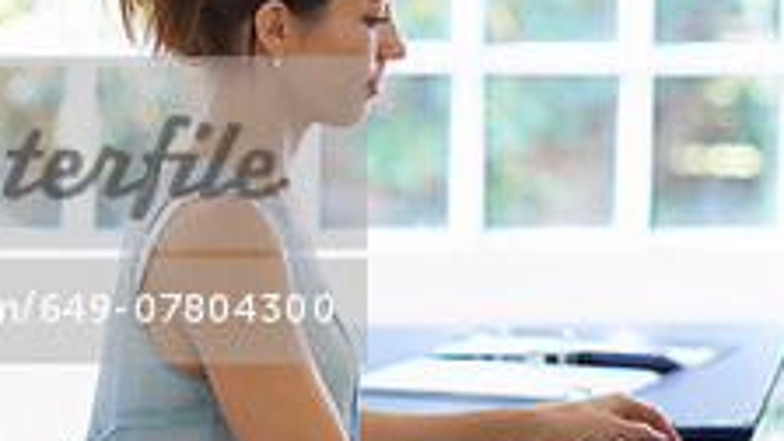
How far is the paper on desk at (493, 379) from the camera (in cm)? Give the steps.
Endpoints: (367, 374), (644, 388)
Physical span ≈ 36.7 cm
Span in the image = √((644 - 367)² + (388 - 374)²) = 277 px
Focal length ≈ 2180 px
Distance from the camera = focal length × physical span / span in the image = 2180 × 36.7 / 277 = 288.8 cm
